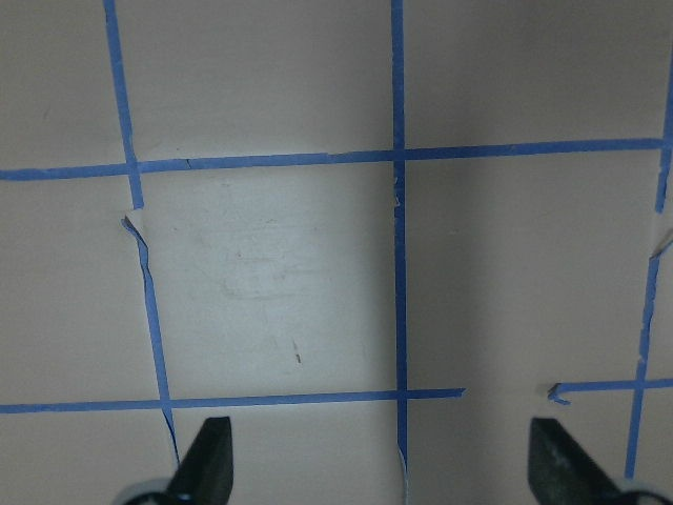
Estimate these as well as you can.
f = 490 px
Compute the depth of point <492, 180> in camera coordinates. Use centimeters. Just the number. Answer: 44.5
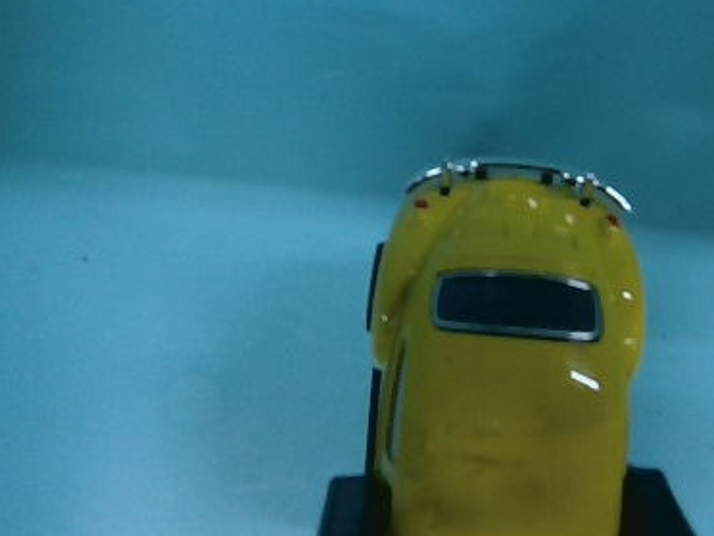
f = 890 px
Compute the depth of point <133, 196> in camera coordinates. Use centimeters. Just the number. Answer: 20.3
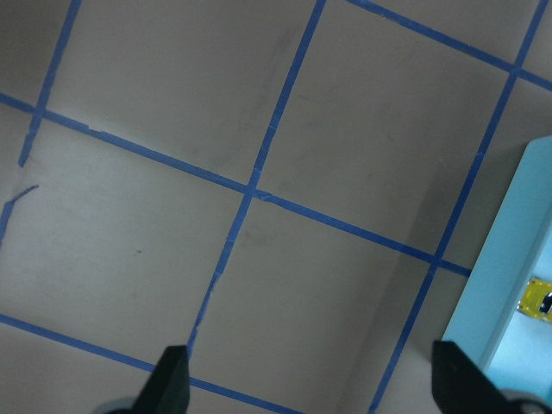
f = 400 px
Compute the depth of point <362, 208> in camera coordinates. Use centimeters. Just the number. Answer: 47.3
